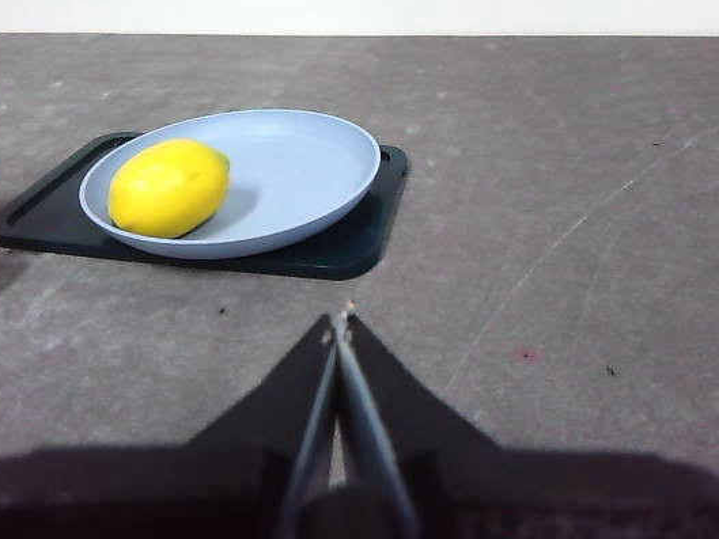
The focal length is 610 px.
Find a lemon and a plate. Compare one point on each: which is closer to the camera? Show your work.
Lemon: at (171, 185), depth ≈ 35.2 cm
Plate: at (305, 166), depth ≈ 45.0 cm
Comparison: 35.2 < 45.0
Closer to the camera: lemon
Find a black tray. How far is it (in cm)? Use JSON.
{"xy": [45, 220], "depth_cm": 41.8}
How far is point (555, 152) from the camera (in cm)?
46.6
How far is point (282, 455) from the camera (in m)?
0.071
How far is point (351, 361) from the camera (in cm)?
10.6
